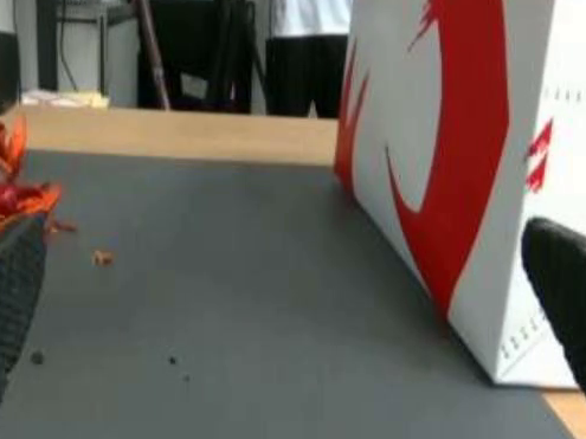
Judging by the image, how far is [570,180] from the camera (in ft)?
0.790

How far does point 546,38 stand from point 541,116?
2.2cm

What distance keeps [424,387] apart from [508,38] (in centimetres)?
11.5

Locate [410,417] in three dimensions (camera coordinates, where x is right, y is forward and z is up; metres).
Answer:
(0.046, 0.235, -0.059)

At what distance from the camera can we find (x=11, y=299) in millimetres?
101

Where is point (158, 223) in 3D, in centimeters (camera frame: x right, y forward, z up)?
(-9.5, 40.2, -0.2)

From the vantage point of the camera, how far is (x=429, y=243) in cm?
31.2

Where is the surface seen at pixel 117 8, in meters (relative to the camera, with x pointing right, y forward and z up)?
(-0.618, 1.985, 0.558)

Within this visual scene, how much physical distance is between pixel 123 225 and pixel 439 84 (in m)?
0.219

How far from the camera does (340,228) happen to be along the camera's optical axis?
0.417m

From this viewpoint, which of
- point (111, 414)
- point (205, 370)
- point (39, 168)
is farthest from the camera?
point (39, 168)

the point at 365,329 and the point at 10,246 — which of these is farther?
the point at 365,329

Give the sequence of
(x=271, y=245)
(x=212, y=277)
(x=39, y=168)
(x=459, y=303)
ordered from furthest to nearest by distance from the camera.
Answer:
(x=39, y=168), (x=271, y=245), (x=212, y=277), (x=459, y=303)

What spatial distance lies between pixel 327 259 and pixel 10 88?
1.722ft

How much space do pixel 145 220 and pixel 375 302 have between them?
171 millimetres

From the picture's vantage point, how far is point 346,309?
310 mm

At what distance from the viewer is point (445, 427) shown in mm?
231

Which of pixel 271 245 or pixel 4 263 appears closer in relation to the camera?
pixel 4 263

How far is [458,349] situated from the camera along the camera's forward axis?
0.284 m

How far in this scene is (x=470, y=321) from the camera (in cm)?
27.2

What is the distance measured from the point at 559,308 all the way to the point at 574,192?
139 mm

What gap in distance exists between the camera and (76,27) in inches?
67.94

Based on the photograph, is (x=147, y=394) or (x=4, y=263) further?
(x=147, y=394)
